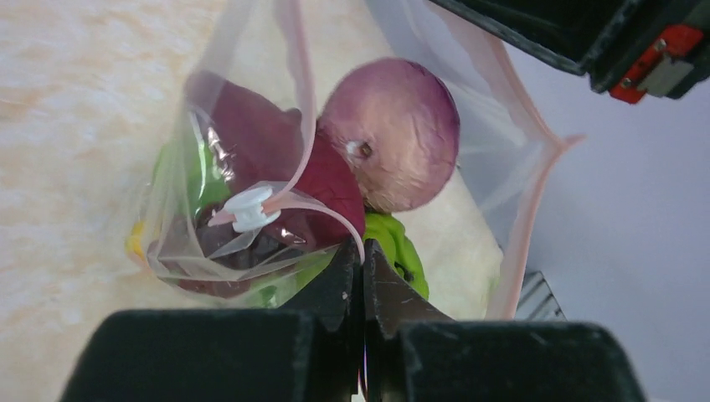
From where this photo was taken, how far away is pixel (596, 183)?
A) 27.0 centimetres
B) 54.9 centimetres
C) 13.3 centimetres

B)

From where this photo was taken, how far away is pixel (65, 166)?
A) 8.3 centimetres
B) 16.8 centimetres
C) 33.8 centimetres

C)

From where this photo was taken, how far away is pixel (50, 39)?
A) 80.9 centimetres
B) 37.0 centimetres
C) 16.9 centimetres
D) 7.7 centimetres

B)

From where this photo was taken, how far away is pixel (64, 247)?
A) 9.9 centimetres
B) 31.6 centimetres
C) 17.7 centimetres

B)

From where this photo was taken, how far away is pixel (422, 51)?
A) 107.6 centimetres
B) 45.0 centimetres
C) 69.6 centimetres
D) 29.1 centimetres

C)

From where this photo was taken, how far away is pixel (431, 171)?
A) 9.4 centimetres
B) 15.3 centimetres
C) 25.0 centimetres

B)

